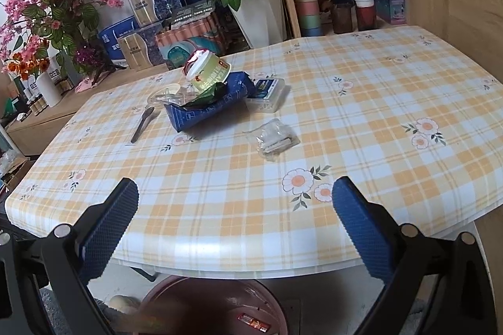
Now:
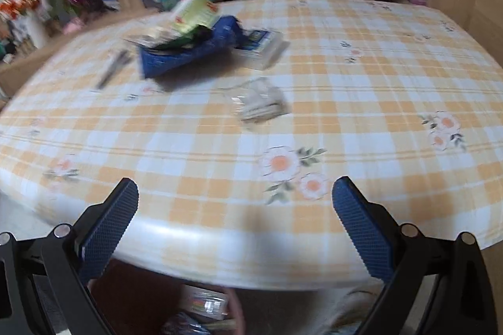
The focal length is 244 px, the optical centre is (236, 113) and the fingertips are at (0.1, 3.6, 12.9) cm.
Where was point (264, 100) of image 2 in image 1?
[279, 136]
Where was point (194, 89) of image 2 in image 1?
[220, 135]
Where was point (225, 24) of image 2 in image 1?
[238, 79]
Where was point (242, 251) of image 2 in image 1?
[280, 247]
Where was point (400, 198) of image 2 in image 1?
[393, 190]
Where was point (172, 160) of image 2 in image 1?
[214, 192]
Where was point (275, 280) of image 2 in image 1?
[308, 264]
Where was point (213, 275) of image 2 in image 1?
[260, 270]
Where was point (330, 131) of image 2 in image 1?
[332, 151]
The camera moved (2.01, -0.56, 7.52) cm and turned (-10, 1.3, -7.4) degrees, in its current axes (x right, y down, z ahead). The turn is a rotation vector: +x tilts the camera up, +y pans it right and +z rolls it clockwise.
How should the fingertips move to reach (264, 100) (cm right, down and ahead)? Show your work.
Match in image 1: (279, 136)
Lens distortion: small
Corrected for the turn = (279, 136) rotated by (10, -1.3, 7.4) degrees = (273, 98)
Parallax in x = 273 - 264 = 9 px, too small to triangulate
Depth by eye ~ 27.9 cm
Right of the camera = (x - centre x) * depth / focal length = (264 - 236) * 27.9 / 244 = 3.2 cm
Down from the camera = (y - centre y) * depth / focal length = (100 - 113) * 27.9 / 244 = -1.5 cm
Offset = (right, down, depth) - fingertips = (3.2, -1.5, 27.9) - (0.1, 3.6, 12.9) = (3.1, -5.1, 15.0) cm
If I closed now, would that point be between the fingertips? no
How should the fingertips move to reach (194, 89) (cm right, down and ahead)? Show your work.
Match in image 1: (220, 135)
Lens distortion: small
Corrected for the turn = (220, 135) rotated by (10, -1.3, 7.4) degrees = (214, 90)
Parallax in x = 214 - 194 = 20 px
Pixels from centre = 214 - 236 = -22 px
Depth = (focal length * move right - pixels from centre * move ahead) / parallax = (244 * 2.01 - (-22) * 7.52) / 20 = (490.44 - (-165.44)) / 20 = 655.88 / 20 = 32.8 cm
Right of the camera = (x - centre x) * depth / focal length = (194 - 236) * 32.8 / 244 = -5.6 cm
Down from the camera = (y - centre y) * depth / focal length = (89 - 113) * 32.8 / 244 = -3.2 cm
Offset = (right, down, depth) - fingertips = (-5.6, -3.2, 32.8) - (0.1, 3.6, 12.9) = (-5.7, -6.8, 19.9) cm
If I closed now, would that point be between the fingertips? no
